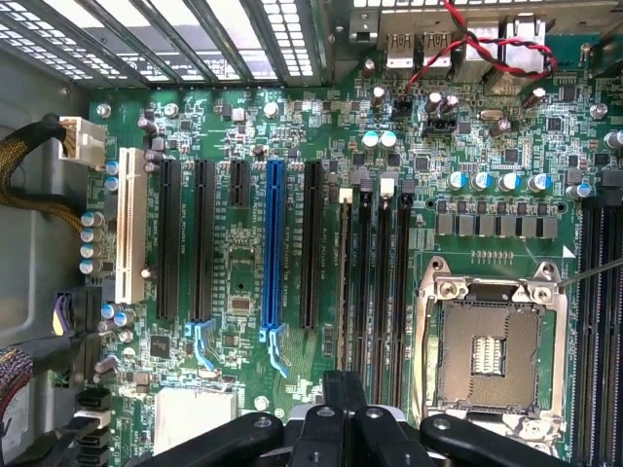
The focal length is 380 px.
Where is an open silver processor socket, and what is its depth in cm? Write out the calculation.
Position in the image: (492, 345)
Edges: (413, 351), (564, 358)
Apparent size = sqrt((564 - 413)^2 + (358 - 351)^2) = 151 px
Real size ≈ 7.8 cm
Distance from the camera = focal length * real size / apparent size = 380 * 7.8 / 151 = 19.6 cm
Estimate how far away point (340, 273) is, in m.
0.207
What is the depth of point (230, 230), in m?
0.218
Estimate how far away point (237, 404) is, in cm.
21.8
